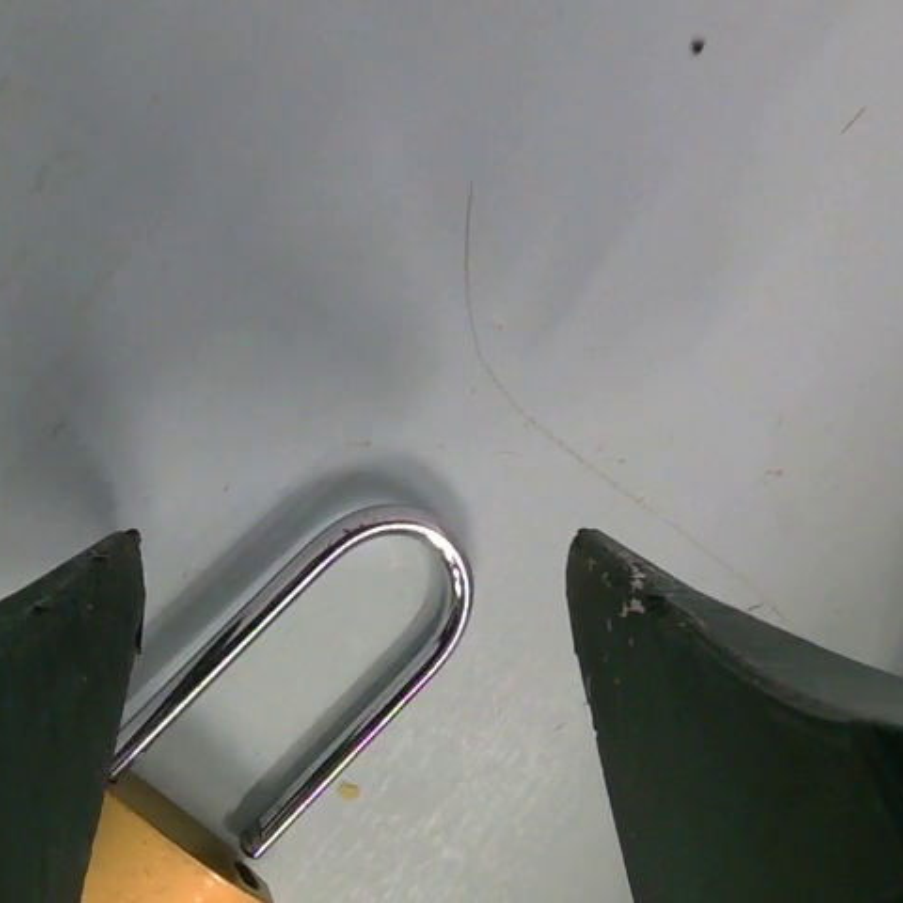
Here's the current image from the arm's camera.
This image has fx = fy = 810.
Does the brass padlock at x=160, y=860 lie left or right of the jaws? I'm going with left.
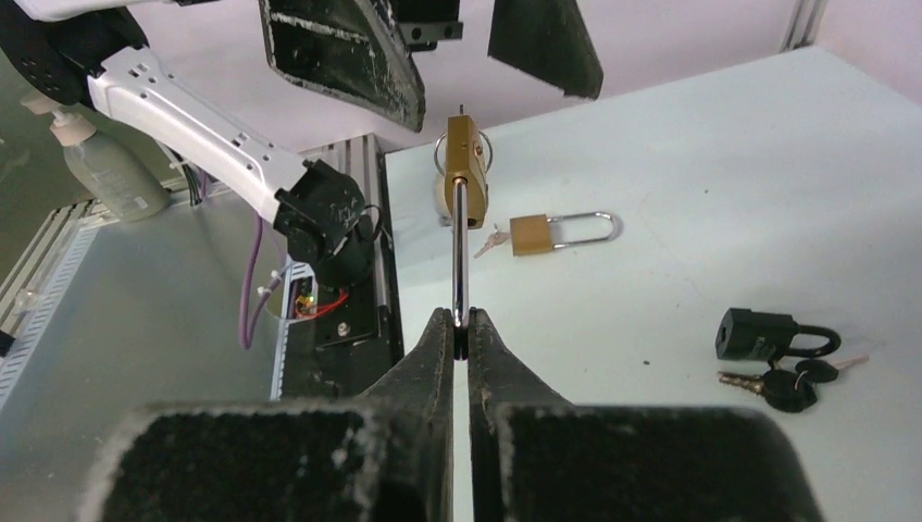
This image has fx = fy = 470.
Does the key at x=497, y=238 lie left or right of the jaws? I'm going with right.
